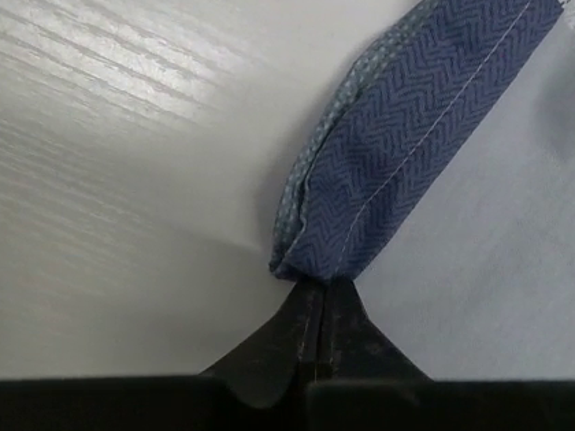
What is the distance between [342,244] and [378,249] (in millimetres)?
12

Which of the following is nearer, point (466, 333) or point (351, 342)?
point (351, 342)

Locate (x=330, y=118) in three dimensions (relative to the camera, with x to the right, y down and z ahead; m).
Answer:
(0.011, -0.025, 0.139)

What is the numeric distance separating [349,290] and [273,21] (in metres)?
0.069

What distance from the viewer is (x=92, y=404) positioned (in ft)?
0.115

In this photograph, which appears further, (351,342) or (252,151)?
(252,151)

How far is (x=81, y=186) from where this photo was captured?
136 millimetres

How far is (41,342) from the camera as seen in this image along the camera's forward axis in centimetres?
14.1

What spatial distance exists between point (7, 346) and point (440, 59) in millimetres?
132

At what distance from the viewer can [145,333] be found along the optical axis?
0.469 ft

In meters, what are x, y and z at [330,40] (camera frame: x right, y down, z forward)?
(0.011, -0.044, 0.136)

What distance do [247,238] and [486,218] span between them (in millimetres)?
68

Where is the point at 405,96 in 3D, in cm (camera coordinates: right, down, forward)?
(3.1, -3.1, 13.7)

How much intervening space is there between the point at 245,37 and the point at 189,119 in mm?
24

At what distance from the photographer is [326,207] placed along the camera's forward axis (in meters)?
0.139

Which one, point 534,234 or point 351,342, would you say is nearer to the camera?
point 351,342

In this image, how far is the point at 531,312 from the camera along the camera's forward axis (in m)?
0.153

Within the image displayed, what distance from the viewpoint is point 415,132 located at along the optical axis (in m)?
0.138

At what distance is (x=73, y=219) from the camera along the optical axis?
0.449 ft

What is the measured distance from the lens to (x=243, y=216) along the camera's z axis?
140mm

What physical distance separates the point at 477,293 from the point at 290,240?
0.188ft
